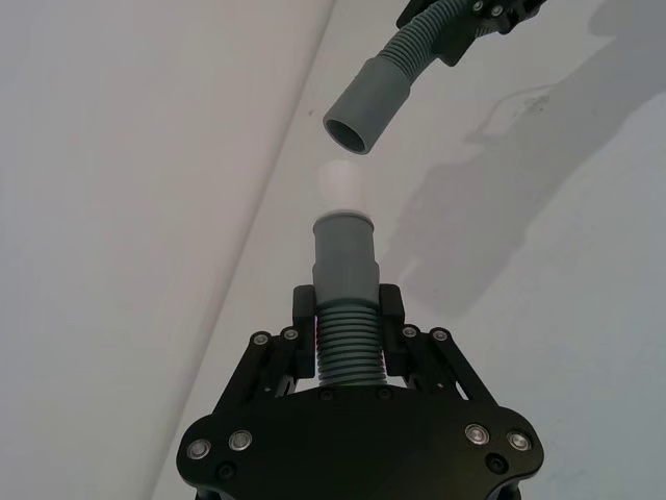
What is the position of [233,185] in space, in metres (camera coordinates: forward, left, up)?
(0.417, 0.100, 0.067)

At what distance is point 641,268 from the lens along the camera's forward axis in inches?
7.75

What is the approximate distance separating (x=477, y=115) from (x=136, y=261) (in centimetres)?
29.5

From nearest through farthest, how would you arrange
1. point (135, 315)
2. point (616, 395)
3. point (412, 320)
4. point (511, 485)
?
point (511, 485)
point (616, 395)
point (412, 320)
point (135, 315)

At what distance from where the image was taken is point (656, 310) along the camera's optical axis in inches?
7.18

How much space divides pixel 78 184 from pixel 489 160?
0.29m

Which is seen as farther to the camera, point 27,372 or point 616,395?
point 27,372

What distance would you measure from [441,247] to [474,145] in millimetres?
97

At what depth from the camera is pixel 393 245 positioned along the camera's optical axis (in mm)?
281

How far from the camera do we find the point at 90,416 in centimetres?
28.0

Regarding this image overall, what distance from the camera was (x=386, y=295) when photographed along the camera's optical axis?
143mm

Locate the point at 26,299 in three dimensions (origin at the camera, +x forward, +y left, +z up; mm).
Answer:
(256, 193, -30)

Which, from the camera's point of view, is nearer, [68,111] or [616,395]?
[616,395]

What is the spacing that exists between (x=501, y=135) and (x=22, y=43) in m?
0.34

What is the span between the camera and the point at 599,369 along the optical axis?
17.8 cm

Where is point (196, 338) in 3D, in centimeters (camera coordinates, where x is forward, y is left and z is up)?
(32.0, 10.6, -6.7)

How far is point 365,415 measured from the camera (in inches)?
3.77

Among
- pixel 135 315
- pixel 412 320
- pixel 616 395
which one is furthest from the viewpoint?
pixel 135 315

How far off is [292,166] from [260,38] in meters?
0.17

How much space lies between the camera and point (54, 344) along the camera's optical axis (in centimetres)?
26.7

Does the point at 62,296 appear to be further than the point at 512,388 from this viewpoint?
Yes

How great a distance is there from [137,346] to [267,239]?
132mm

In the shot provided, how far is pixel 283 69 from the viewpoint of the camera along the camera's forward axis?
493mm
